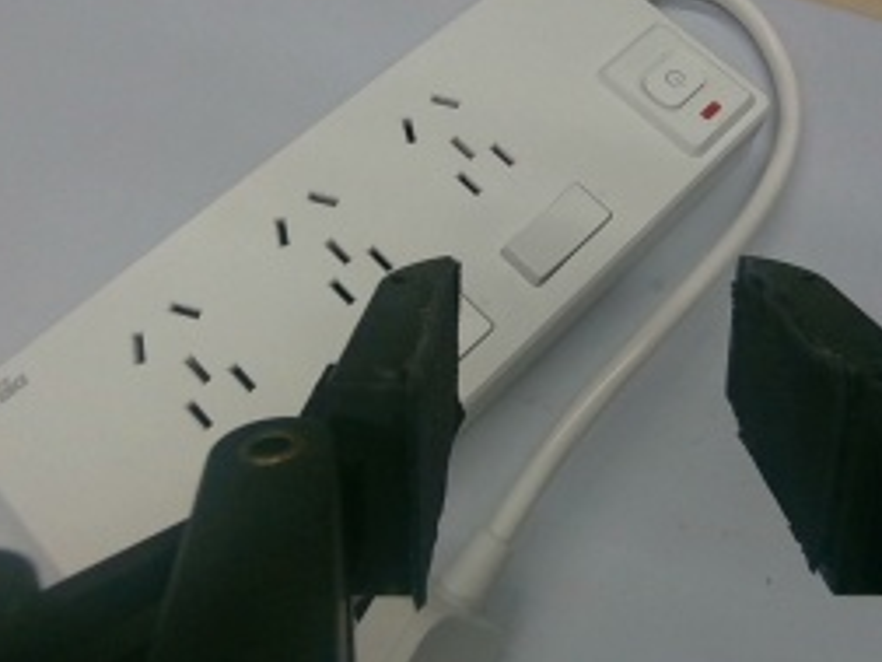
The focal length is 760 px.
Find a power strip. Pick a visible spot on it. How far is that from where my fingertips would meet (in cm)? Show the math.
Where the fingertips would meet: at (587, 316), depth ~ 11.2 cm
Power strip: at (516, 155), depth ~ 20.7 cm
Ahead = object depth - fingertip depth = 20.7 - 11.2 = 9.5 cm
Right of the fingertips ~ -1.2 cm
Down from the fingertips ~ -3.8 cm
Total distance = sqrt(ahead**2 + right**2 + down**2) = sqrt(9.5**2 + (-1.2)**2 + (-3.8)**2) = 10.3 cm
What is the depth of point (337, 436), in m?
0.07
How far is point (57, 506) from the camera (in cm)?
16.9
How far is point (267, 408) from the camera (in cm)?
17.9
